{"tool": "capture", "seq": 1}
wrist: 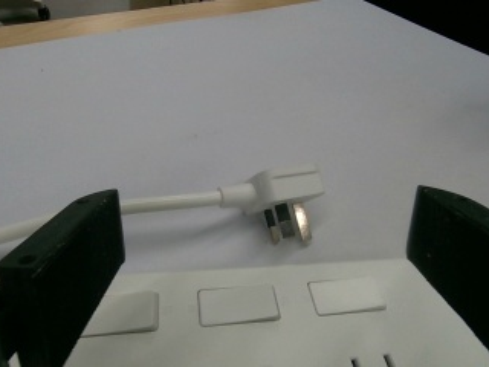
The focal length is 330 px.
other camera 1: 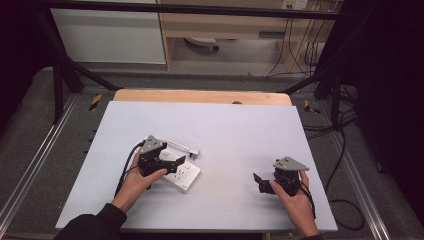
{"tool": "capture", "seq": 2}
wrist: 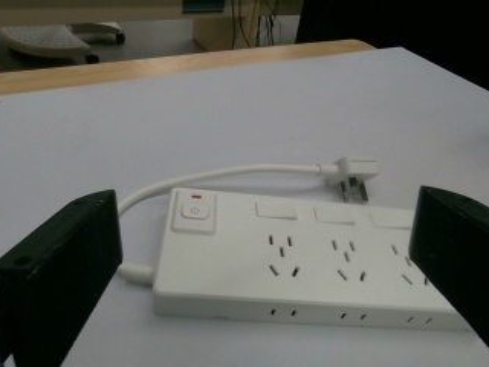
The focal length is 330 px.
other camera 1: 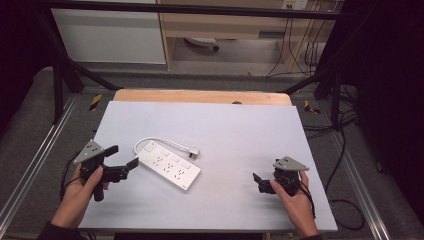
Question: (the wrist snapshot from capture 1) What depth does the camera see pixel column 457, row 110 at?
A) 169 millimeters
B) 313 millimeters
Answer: B

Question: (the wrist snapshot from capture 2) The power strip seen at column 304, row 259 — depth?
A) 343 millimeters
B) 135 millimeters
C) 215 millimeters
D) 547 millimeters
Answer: C

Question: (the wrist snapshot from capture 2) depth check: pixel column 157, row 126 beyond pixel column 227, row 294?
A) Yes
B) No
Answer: A

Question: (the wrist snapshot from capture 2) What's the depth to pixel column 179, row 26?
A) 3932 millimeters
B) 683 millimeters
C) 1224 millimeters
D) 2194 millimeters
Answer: D

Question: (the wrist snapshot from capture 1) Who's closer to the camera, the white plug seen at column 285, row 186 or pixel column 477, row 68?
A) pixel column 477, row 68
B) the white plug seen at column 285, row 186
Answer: B

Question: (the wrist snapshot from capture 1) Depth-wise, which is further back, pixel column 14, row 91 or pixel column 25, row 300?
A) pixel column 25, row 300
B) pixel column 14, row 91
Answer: B

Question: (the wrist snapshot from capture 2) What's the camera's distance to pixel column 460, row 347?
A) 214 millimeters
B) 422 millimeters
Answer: A

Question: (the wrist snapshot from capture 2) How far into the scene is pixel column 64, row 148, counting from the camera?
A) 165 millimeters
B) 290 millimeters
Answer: B

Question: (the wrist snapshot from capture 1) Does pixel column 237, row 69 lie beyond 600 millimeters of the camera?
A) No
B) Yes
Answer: A

